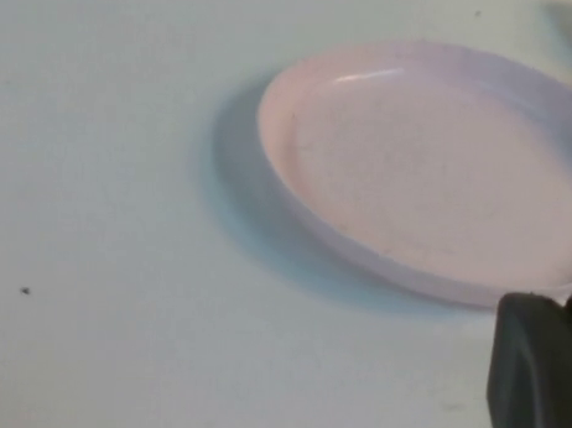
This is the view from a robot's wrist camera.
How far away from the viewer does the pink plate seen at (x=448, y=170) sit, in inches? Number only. 14.1
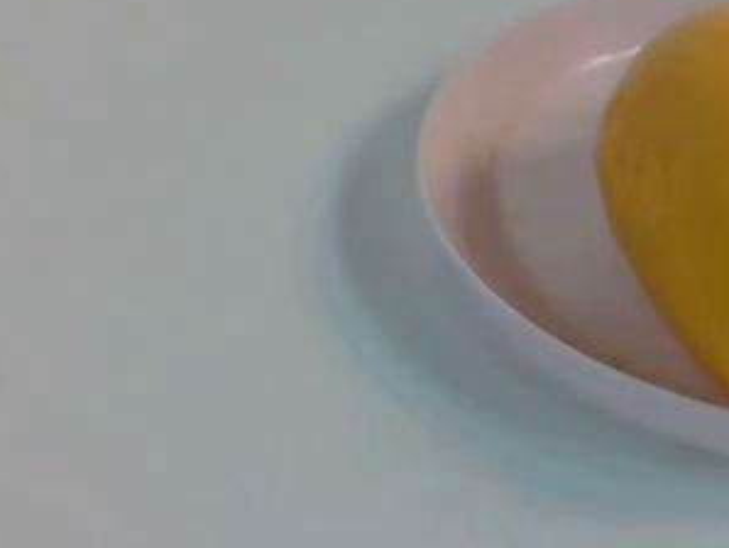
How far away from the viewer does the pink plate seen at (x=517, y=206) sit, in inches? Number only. 13.8
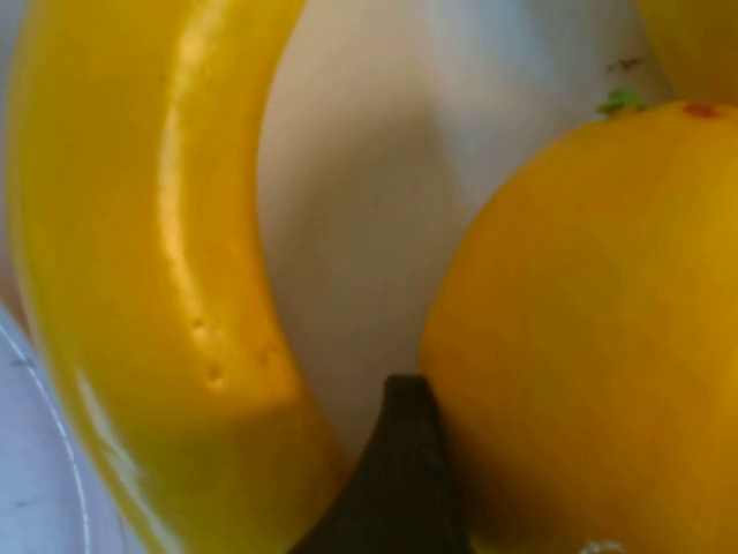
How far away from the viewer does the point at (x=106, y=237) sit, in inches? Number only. 3.4
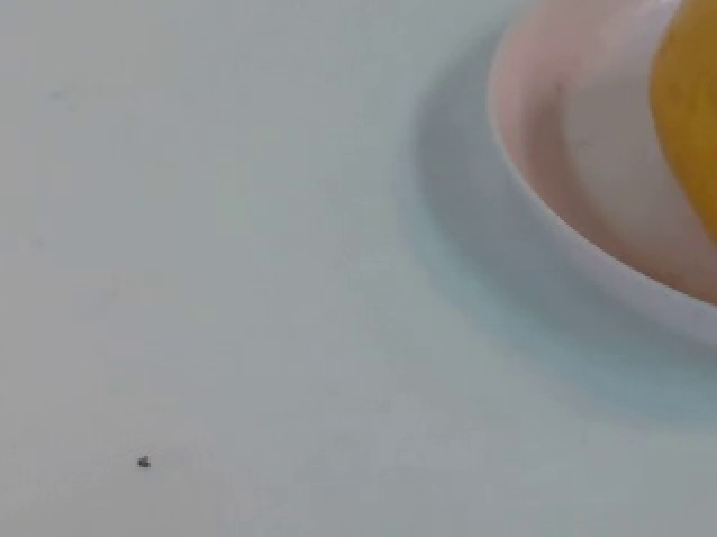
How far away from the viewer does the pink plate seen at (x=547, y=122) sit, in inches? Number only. 13.7
